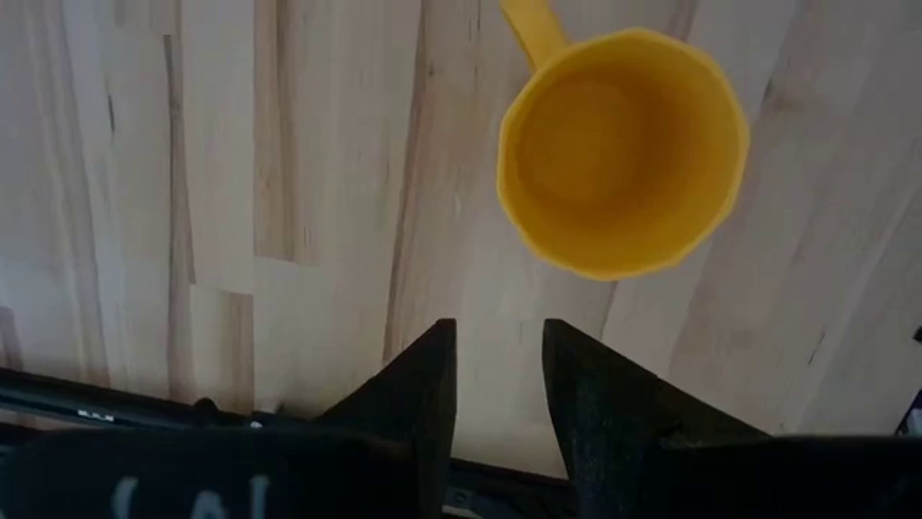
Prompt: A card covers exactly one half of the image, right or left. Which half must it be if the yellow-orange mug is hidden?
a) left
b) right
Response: b) right

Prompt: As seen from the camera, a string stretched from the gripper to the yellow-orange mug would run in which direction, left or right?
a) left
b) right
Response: b) right

